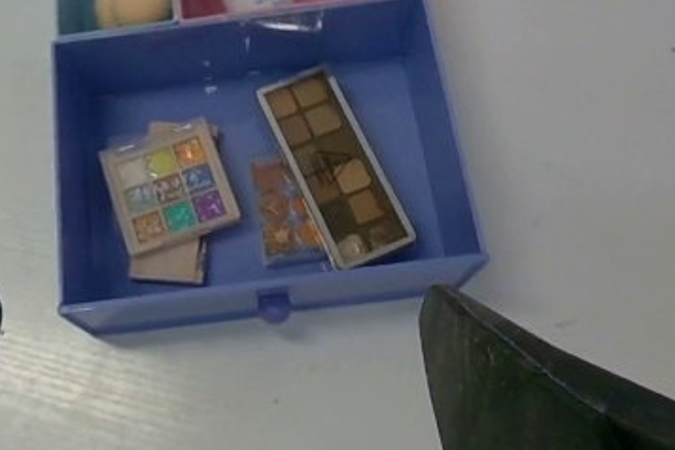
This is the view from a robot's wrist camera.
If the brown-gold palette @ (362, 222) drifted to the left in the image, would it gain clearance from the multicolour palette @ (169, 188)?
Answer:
No
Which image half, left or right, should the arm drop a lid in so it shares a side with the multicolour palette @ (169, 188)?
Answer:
Left
